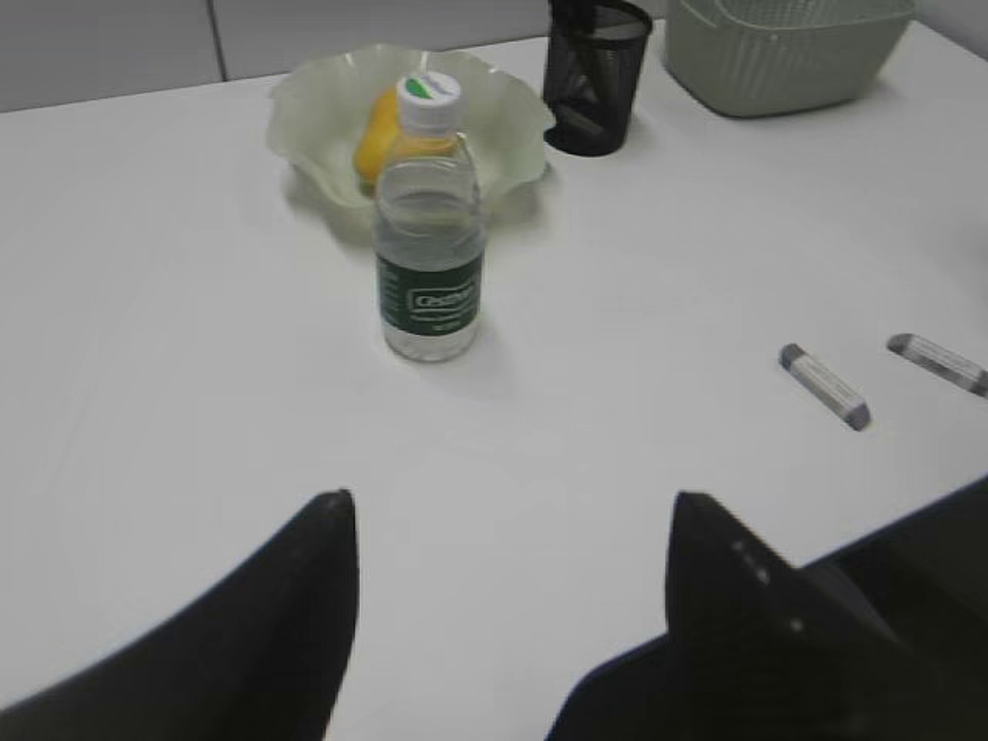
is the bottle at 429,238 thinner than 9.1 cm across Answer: yep
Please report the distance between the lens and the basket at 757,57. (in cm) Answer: 64.6 cm
